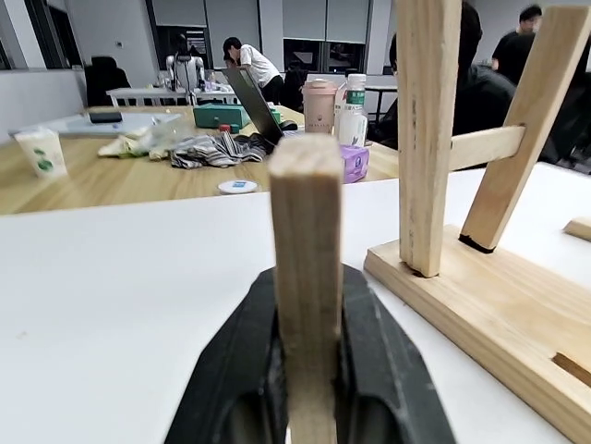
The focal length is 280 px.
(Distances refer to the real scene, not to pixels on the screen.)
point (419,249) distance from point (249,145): 68.6 cm
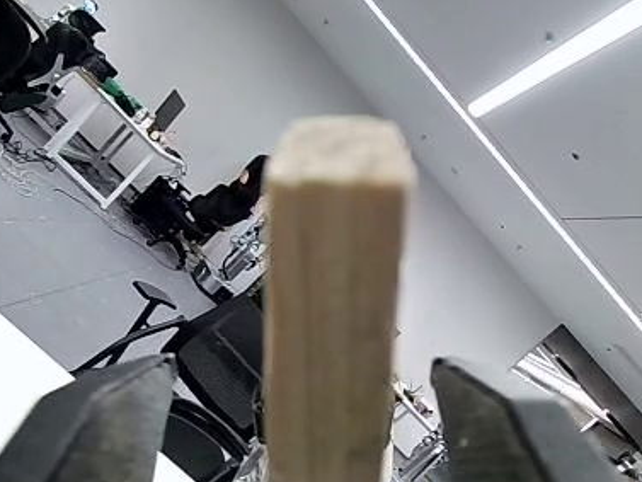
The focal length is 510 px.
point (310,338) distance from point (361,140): 2.7 cm
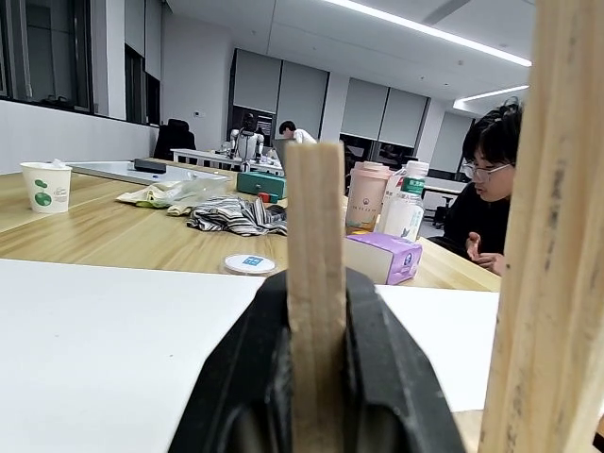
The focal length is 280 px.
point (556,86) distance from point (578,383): 8.8 cm
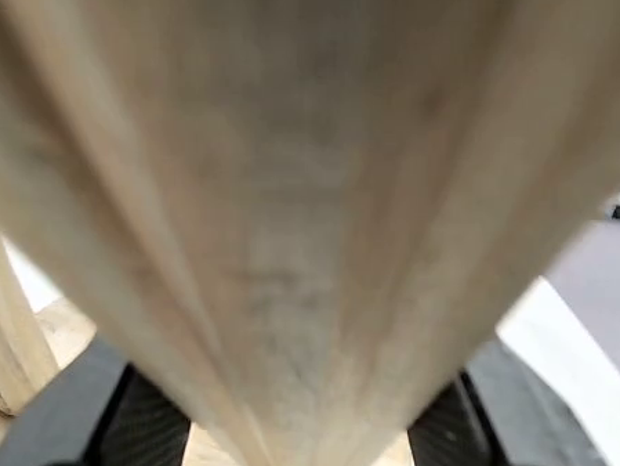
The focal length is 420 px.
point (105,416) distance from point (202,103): 4.6 cm
